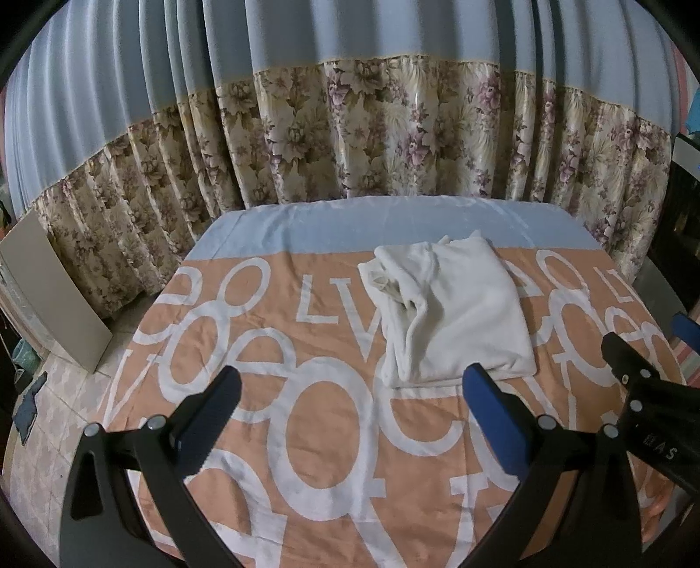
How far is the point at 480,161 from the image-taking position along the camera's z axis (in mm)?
695

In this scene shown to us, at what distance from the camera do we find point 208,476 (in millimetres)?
211

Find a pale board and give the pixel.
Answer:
(52,289)

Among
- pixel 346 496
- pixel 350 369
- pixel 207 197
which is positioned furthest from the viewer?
pixel 207 197

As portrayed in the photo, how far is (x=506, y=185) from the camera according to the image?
76.4 centimetres

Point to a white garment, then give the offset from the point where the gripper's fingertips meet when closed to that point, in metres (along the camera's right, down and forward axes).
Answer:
(454, 306), offset (0.135, -0.010, 0.197)

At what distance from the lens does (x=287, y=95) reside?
644 millimetres

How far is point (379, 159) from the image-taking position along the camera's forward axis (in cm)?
84.1

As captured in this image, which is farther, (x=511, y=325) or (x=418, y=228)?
(x=418, y=228)

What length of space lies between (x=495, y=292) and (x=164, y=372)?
0.49 meters

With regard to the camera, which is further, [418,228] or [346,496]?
[418,228]

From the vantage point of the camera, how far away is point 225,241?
0.59 metres

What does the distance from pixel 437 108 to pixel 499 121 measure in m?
0.22

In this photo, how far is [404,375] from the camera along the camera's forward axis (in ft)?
0.88

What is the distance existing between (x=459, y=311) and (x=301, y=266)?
0.29 metres

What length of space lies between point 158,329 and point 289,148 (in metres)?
0.64

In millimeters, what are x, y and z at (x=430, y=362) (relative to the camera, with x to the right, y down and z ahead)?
(89, 84, 279)

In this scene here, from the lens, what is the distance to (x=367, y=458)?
0.766ft

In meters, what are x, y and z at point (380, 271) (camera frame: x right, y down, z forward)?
(0.044, -0.022, 0.384)
